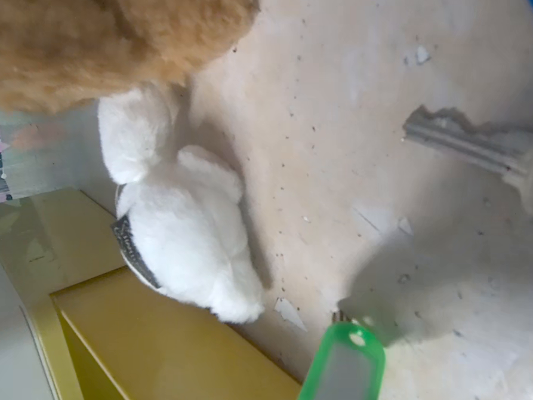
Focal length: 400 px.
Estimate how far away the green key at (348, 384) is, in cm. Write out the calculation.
Physical size ≈ 2.1 cm
Edges: (308, 372), (379, 393)
Size in pixels = √((379 − 308)² + (393 − 372)²) = 74 px
Depth = focal length × physical size ÷ size in pixels = 400 × 2.1 ÷ 74 = 11.4 cm
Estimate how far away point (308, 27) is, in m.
0.12
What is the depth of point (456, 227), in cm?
10.5
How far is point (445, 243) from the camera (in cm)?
10.9
